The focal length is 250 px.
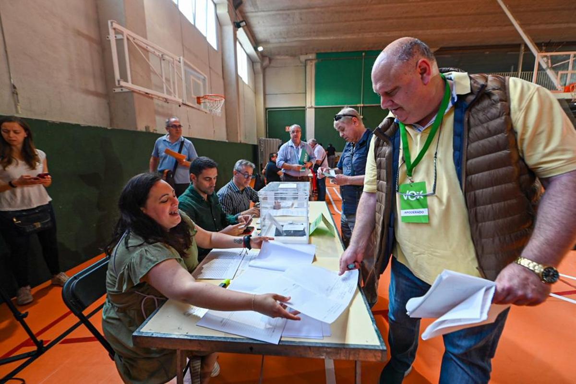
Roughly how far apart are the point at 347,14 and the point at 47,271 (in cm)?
919

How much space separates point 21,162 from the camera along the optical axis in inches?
79.0

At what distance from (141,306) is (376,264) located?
100cm

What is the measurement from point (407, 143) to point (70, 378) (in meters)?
2.17

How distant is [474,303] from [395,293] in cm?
59

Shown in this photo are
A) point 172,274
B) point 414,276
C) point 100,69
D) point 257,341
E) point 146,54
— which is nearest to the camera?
point 257,341

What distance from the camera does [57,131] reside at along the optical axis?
2406 mm

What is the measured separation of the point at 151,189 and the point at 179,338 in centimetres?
58

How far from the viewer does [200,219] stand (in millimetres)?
1731

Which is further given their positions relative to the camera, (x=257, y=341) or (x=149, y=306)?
(x=149, y=306)

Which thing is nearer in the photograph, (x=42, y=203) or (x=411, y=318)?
(x=411, y=318)

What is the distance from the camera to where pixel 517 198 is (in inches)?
29.3

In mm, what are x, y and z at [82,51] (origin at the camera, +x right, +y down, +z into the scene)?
(-2433, -1667, 2910)

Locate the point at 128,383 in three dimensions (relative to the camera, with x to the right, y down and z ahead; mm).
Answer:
(-636, 763, 981)

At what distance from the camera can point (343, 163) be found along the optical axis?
2494 millimetres

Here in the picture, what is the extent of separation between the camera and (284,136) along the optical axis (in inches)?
465

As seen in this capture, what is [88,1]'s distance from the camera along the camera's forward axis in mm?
2998

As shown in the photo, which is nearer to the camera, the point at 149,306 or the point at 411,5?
the point at 149,306

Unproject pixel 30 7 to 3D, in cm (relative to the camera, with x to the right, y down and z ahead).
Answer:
(-245, -176, 234)

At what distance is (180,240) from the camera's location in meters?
1.10

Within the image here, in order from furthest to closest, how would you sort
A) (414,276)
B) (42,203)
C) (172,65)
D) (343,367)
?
(172,65) → (42,203) → (343,367) → (414,276)

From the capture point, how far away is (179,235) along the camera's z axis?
3.69 feet

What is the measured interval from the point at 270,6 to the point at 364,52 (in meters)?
4.83
